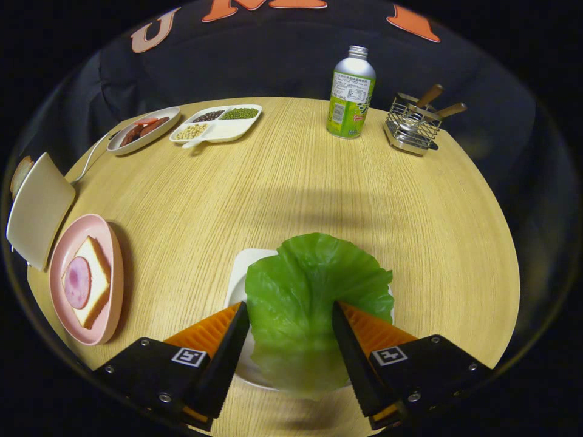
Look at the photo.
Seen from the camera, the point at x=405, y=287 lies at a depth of 16.0 centimeters.
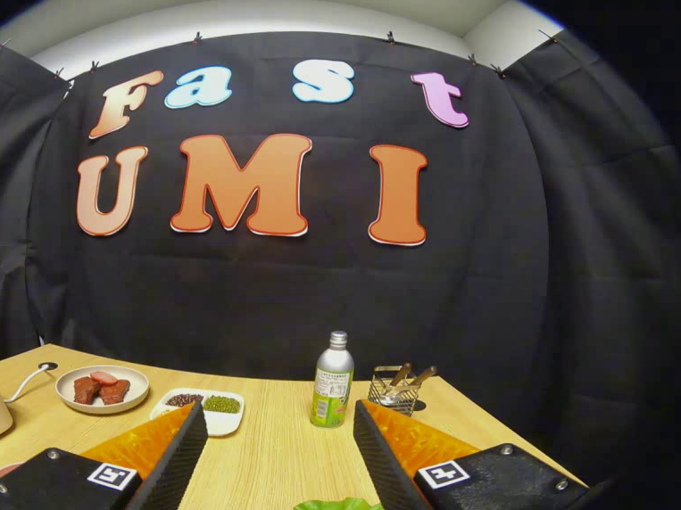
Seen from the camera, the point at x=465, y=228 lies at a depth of 76.8 centimeters.
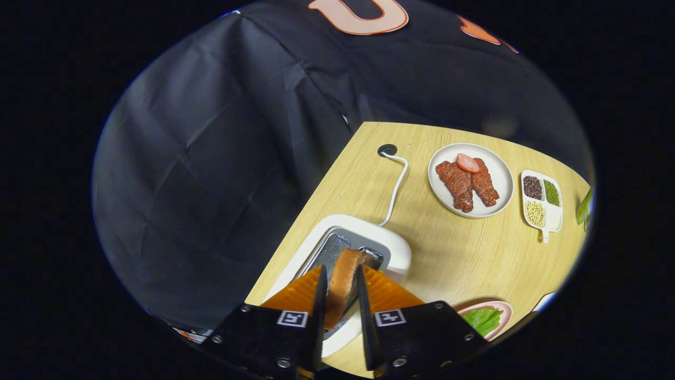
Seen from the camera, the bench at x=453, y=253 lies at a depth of 25.4 centimeters.
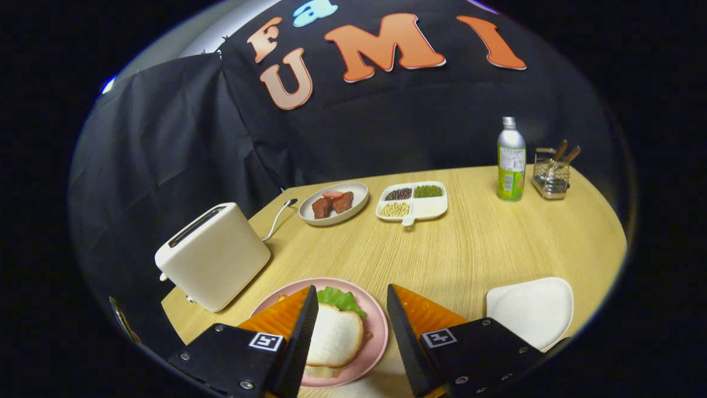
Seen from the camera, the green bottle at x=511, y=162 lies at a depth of 27.0 centimeters.
